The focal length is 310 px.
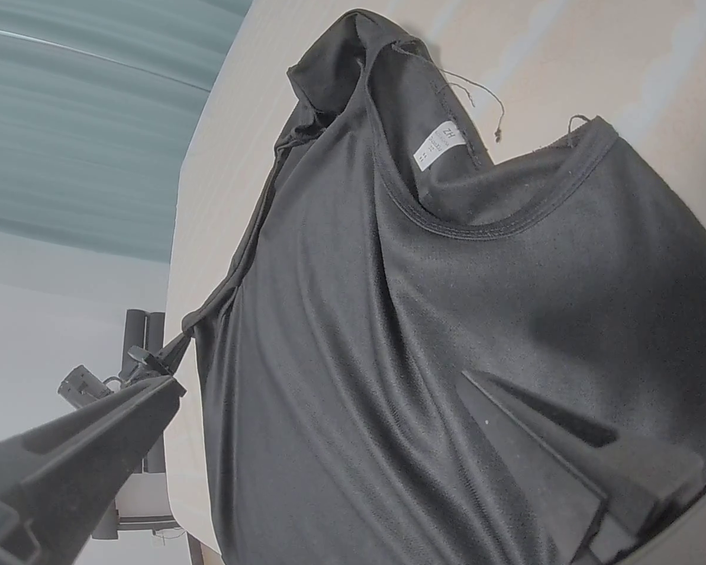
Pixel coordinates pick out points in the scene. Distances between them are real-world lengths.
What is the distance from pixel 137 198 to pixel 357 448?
2287 mm

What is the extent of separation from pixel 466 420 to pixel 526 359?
4.2cm

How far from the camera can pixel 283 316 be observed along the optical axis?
0.299 meters

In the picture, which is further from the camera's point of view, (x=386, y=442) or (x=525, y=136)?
(x=386, y=442)

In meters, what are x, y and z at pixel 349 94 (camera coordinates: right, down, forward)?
(0.001, -0.160, 0.233)

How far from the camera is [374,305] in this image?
0.678 ft

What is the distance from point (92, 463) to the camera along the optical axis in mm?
46

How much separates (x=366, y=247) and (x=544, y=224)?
11.9cm

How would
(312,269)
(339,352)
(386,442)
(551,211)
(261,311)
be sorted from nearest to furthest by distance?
(551,211)
(386,442)
(339,352)
(312,269)
(261,311)

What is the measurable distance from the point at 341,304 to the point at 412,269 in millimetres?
72

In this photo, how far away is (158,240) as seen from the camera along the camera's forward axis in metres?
2.231

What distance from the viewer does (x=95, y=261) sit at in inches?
79.83

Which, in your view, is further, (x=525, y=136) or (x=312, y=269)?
(x=312, y=269)

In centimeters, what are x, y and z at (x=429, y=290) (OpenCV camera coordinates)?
(4.3, 0.5, 17.4)

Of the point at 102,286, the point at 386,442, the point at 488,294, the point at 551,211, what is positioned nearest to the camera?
the point at 551,211

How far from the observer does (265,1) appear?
64.1 centimetres

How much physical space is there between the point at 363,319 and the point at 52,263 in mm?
2833

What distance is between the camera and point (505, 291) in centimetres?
14.3

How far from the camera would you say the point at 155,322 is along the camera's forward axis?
7.026 ft

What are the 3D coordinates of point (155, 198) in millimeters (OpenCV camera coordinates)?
(-1398, -558, 1834)

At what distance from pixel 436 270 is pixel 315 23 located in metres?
0.395

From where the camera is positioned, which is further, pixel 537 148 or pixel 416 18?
pixel 416 18

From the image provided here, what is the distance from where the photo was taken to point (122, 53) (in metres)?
0.944
